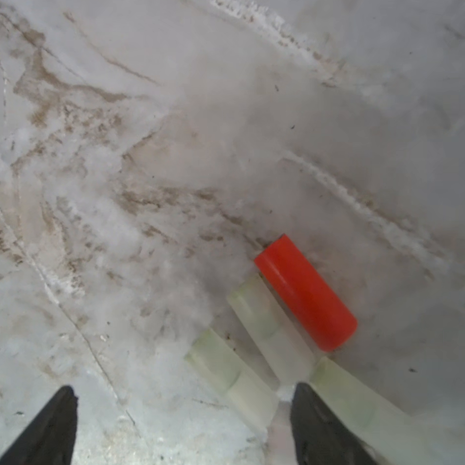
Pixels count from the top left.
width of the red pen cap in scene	0.6 inches
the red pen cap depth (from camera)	4.3 inches
